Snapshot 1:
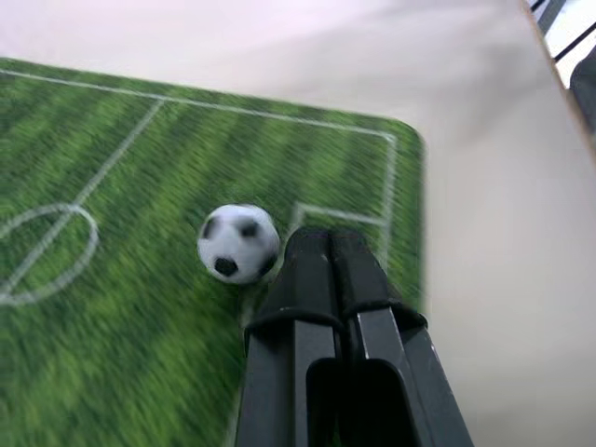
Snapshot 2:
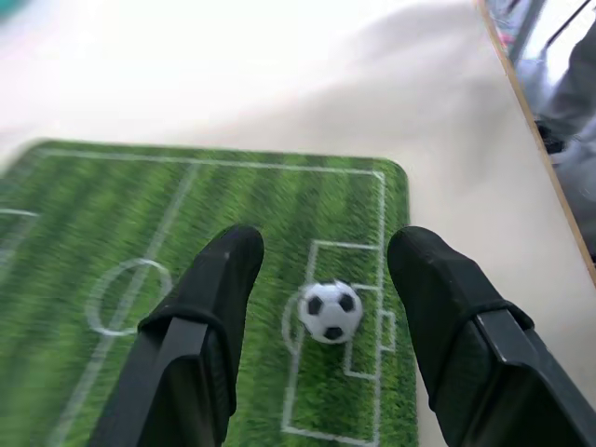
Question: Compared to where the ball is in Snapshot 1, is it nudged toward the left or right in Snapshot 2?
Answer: right

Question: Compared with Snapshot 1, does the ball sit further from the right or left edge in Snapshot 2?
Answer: left

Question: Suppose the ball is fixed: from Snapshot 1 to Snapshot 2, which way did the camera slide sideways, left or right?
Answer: left

